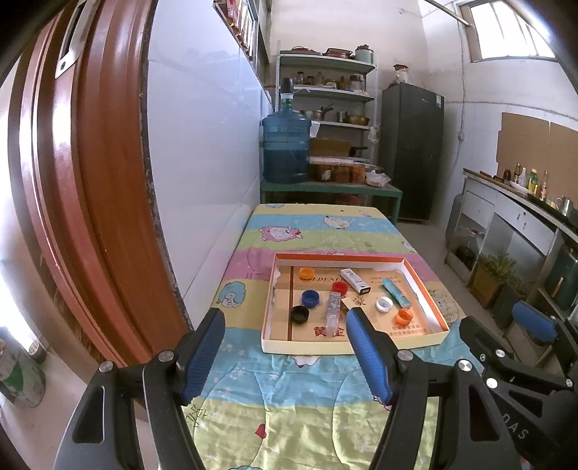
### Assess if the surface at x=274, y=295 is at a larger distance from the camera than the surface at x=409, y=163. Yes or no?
No

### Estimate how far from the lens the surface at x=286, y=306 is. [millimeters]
I'd estimate 370 millimeters.

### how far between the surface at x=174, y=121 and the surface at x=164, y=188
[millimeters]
I'd say 89 millimeters.

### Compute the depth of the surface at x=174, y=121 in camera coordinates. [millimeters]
215 millimeters from the camera.

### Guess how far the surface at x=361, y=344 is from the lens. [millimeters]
I'd say 92 millimeters.

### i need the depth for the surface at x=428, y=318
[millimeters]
The depth is 335 millimeters.

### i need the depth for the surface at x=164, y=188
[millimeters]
Close to 221 millimeters.

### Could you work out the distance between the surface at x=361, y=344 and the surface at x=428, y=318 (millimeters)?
Close to 342 millimeters.

